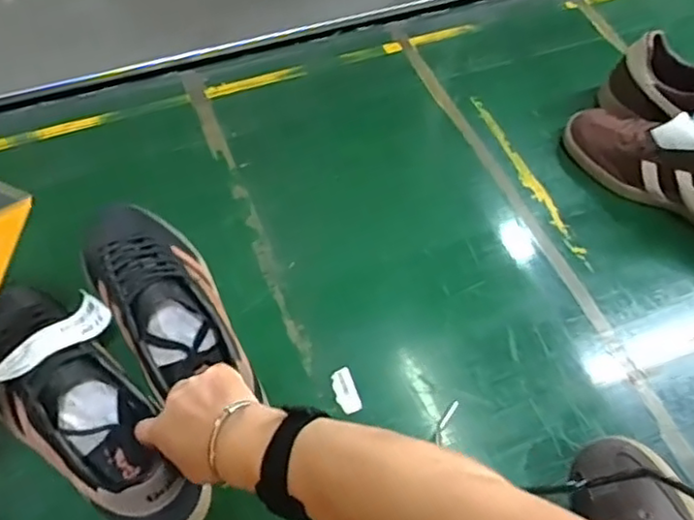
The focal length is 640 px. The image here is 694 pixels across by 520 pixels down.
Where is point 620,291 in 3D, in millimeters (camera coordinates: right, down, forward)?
(304, 35, 703)

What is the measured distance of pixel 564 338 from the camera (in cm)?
67.5

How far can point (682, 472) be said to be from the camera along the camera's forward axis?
1.959 ft

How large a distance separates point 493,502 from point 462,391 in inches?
13.57

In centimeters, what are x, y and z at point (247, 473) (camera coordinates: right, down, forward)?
(-6.3, 13.7, 41.6)

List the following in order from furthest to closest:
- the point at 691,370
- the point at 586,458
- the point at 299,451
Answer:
the point at 691,370
the point at 586,458
the point at 299,451

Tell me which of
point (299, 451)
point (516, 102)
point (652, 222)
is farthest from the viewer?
point (516, 102)

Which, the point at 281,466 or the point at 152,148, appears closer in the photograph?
the point at 281,466

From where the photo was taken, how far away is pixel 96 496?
0.498 metres

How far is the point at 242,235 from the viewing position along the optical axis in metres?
0.724

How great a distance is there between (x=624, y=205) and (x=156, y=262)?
547 mm

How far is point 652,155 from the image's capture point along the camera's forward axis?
2.339ft

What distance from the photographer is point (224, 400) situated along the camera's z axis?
473mm

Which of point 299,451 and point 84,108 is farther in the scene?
point 84,108

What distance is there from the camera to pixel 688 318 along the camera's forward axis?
686 mm

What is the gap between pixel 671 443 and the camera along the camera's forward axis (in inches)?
24.15

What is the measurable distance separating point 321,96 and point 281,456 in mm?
553

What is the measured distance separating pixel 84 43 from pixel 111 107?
17.3cm

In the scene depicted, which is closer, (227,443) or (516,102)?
(227,443)

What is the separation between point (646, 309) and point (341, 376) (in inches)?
13.57

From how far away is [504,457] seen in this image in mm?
622

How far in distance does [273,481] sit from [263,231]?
368 mm

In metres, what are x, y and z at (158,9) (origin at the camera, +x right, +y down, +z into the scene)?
(-0.287, -0.384, 0.980)
